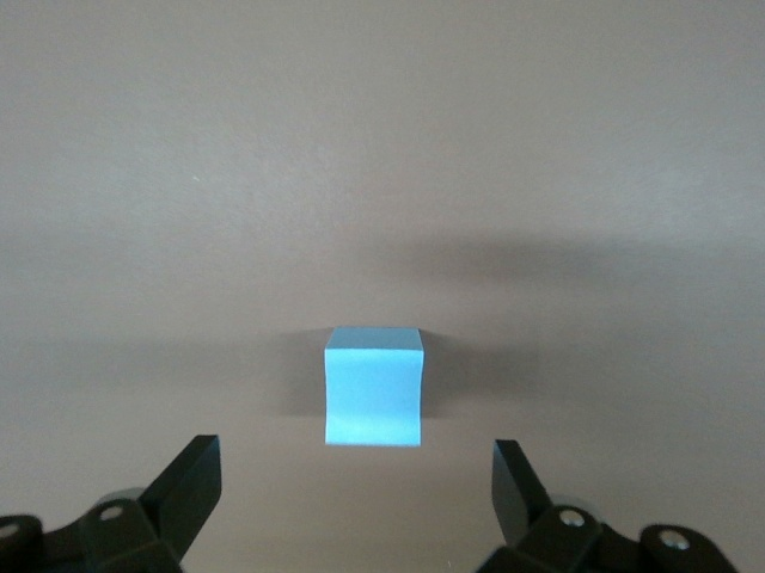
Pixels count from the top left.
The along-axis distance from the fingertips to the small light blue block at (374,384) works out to 11.0 cm.
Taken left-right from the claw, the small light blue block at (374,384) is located 0.3 cm right.
